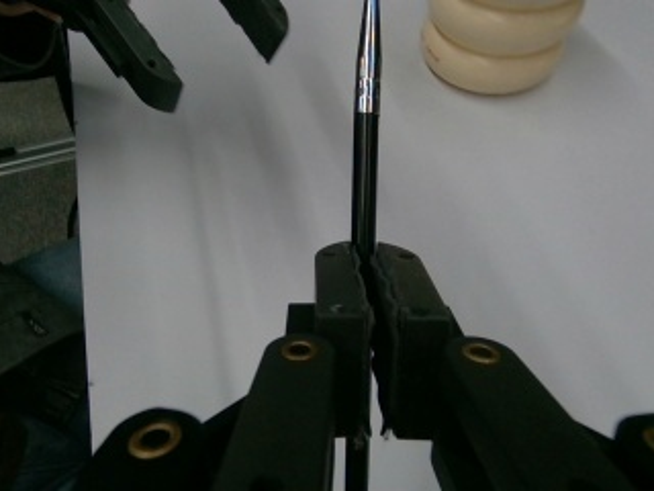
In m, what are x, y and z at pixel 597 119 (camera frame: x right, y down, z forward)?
(0.190, -0.089, 0.315)

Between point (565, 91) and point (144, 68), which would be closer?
point (144, 68)

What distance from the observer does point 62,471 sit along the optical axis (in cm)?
31.6

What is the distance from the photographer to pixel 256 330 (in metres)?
0.25

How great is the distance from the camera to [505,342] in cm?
23.7

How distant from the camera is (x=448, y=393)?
68mm

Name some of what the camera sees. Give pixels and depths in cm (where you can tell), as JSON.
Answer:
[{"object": "cream cup", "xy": [499, 48], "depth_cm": 29.1}, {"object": "paintbrush", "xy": [366, 154]}]

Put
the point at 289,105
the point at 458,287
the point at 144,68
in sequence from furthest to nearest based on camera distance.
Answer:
the point at 289,105 > the point at 458,287 > the point at 144,68

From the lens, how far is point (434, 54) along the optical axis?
323 millimetres

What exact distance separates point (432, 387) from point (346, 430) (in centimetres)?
1.7

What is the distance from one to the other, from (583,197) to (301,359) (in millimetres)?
274

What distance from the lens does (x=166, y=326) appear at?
0.25m

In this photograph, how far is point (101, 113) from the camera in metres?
0.34

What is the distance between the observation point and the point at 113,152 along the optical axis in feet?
1.05

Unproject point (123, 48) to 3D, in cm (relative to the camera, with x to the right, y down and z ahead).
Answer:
(-7.4, -7.2, 15.9)

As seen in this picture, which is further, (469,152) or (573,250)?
(469,152)

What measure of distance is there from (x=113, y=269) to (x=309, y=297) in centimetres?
12.3

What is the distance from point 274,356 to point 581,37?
406 millimetres
